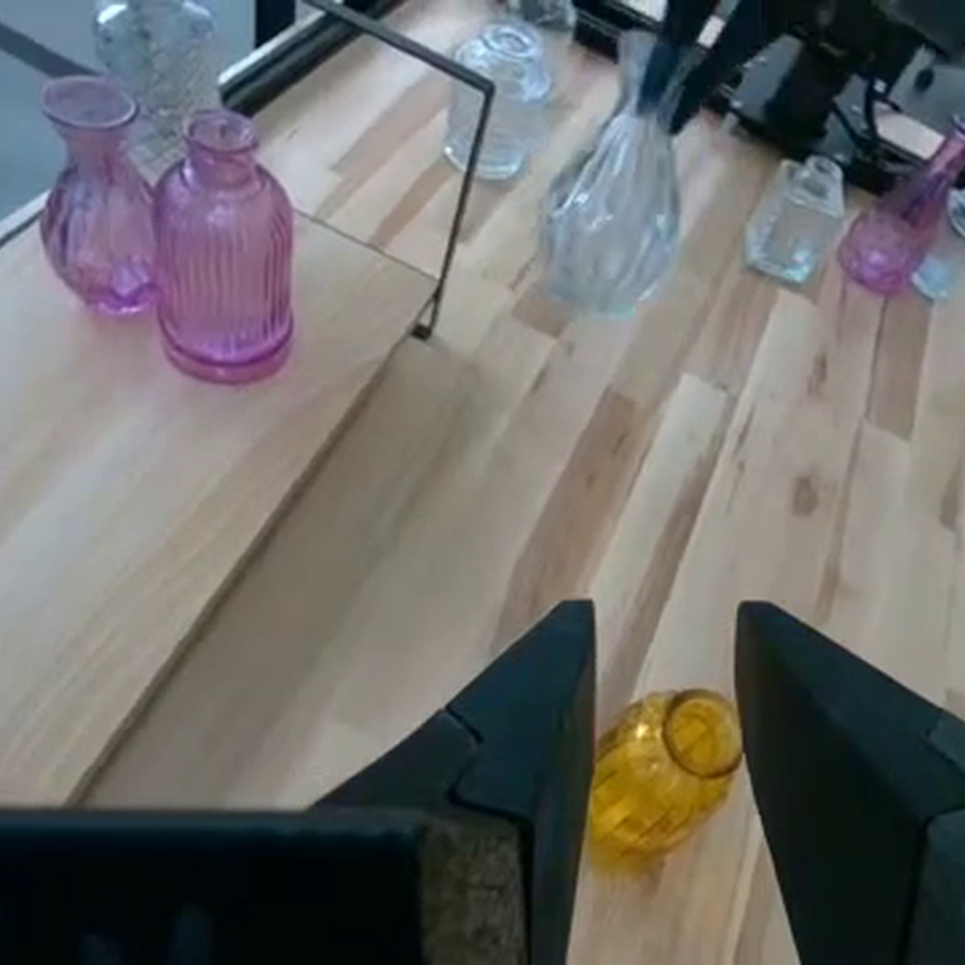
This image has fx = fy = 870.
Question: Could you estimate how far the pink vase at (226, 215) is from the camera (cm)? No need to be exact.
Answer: It's roughly 38 cm from the lens.

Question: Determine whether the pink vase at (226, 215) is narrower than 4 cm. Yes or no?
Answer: no

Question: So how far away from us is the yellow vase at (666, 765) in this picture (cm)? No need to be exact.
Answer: Estimated at 34 cm.

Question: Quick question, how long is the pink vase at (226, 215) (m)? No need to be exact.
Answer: Looks like 0.13 m.

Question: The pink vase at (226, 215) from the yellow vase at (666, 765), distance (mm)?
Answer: Just about 298 mm.

